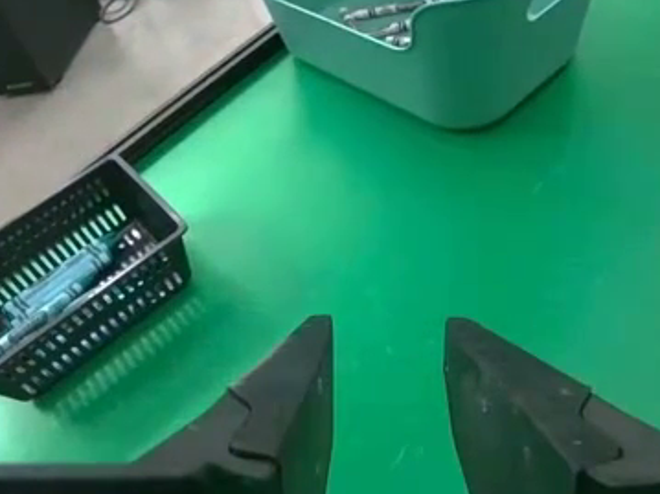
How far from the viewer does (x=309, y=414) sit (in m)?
0.072

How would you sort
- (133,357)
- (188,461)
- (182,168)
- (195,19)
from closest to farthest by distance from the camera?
(188,461), (133,357), (182,168), (195,19)

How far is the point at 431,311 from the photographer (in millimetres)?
354

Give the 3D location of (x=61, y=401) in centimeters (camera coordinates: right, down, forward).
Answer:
(-16.7, 9.6, 37.1)

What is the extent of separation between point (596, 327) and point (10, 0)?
2405 millimetres

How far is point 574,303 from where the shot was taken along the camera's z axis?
0.336 m

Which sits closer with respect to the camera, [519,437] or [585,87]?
[519,437]

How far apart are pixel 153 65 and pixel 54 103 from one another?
1.337 feet

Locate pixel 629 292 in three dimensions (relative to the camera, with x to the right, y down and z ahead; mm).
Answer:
(169, 26, 332)

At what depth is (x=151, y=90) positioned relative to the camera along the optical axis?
7.241 ft

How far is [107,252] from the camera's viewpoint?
0.430 metres

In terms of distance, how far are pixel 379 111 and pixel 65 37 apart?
2382 mm

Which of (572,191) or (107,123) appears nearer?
(572,191)

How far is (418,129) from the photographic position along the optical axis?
1.504ft

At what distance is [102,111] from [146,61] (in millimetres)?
310

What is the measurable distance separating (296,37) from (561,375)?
473 millimetres

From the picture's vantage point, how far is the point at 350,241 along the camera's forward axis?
40.2 centimetres

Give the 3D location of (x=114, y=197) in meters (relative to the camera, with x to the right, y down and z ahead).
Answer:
(-0.158, -0.037, 0.438)

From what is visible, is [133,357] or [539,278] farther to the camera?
[133,357]

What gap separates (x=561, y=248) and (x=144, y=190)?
0.270m

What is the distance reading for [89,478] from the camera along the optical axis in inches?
1.38

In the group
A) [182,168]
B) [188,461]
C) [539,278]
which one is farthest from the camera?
[182,168]

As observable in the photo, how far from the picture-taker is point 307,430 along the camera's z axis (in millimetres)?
71
